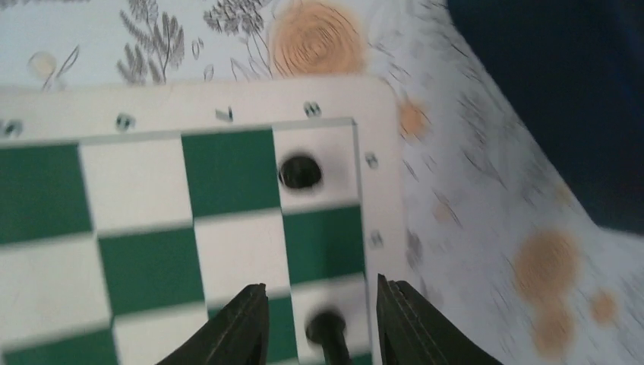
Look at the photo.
[request] Advance the TCP 100 mm along its approach direction: would it remain short of the black pawn seen at column 301, row 172?
[reply] no
[request] Given the gripper's current pointing direction, how far ahead of the fingertips is the board seen at column 153, row 218? Reply in plain English.
[reply] Around 40 mm forward.
[request] Relative to my gripper, is the black pawn seen at column 301, row 172 on the left or the right? Reply in plain English.
[reply] Pretty sure it's left.
[request] What lateral offset do the fingertips have to make up to be aligned with the board seen at column 153, row 218? Reply in plain English.
[reply] I'd say 72 mm left.
[request] How much up-down offset separates the black pawn seen at column 301, row 172 from the TCP's approach line in the tool frame? Reply in plain English.
[reply] Nudge it 18 mm up.
